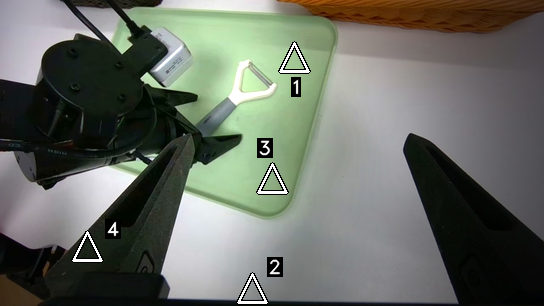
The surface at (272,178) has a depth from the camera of 0.34 m.
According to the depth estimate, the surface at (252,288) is 0.32 m from the camera.
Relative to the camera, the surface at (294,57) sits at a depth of 0.37 m.
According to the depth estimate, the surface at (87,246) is 0.07 m from the camera.
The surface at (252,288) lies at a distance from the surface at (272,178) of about 0.13 m.
